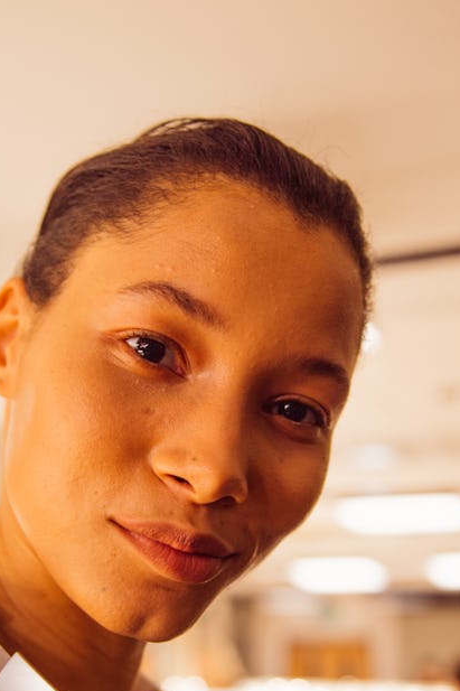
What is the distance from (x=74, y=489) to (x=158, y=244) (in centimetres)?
13

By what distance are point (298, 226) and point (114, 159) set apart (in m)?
0.12

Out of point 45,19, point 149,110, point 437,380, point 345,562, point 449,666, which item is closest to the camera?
point 45,19

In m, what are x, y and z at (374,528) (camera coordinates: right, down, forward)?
(0.80, 1.02, 4.81)

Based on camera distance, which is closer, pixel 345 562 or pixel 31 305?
pixel 31 305

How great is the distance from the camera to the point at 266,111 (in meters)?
1.45

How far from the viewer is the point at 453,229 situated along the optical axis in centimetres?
195

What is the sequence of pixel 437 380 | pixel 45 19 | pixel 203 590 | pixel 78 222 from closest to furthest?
pixel 203 590 < pixel 78 222 < pixel 45 19 < pixel 437 380

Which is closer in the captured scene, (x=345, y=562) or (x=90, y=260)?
(x=90, y=260)

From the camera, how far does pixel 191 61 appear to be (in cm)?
133

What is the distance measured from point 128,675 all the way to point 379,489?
3780 millimetres

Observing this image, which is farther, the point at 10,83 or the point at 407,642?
the point at 407,642

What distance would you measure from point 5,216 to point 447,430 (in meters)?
2.52

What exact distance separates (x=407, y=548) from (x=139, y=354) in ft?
17.5

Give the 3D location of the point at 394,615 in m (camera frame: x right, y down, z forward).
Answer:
(1.53, 2.51, 7.99)

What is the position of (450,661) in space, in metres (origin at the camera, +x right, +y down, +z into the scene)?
(2.00, 2.86, 7.78)

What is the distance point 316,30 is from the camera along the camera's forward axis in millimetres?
1328

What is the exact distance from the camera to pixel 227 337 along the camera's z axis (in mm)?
435

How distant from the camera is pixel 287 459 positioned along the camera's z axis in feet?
1.52

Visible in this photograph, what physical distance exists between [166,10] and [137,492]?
988 mm

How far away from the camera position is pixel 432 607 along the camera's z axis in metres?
7.99

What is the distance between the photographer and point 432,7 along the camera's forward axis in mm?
1300

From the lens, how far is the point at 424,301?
2.30 meters
